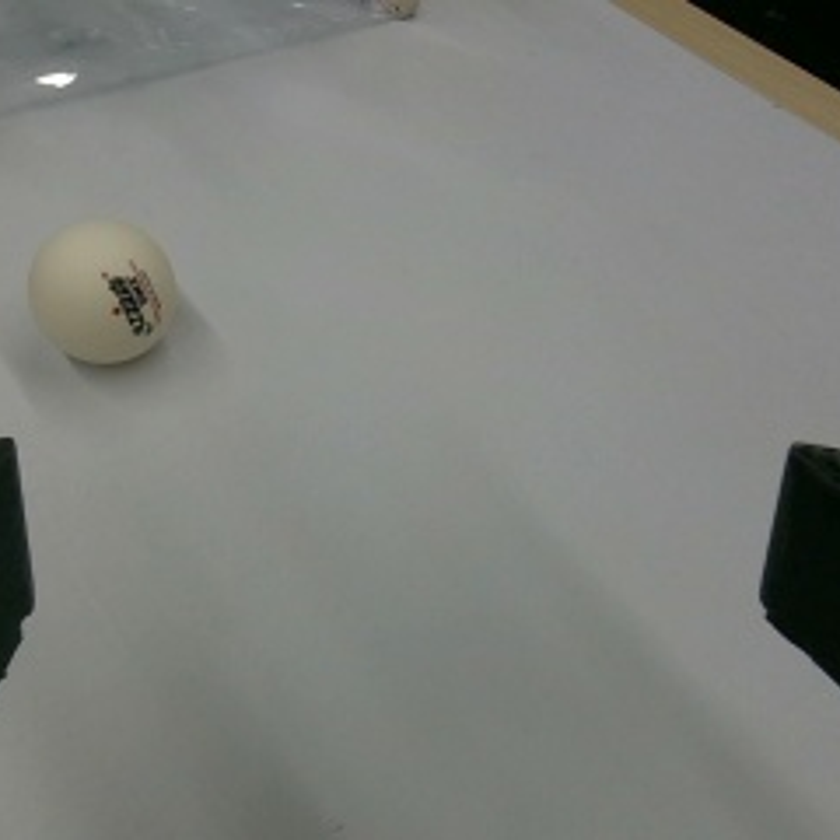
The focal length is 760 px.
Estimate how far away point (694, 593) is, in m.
0.198
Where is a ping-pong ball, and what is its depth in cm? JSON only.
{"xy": [103, 288], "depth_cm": 19.4}
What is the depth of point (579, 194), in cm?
29.8
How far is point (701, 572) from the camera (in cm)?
20.2
